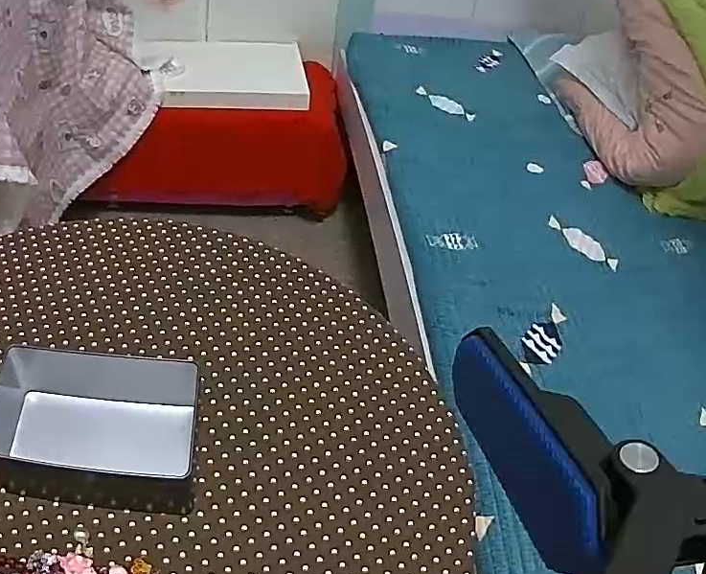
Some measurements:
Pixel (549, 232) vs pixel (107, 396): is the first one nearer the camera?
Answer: nope
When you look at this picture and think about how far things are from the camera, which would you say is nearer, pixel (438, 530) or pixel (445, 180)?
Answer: pixel (438, 530)
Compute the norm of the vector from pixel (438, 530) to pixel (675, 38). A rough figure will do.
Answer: roughly 114 centimetres
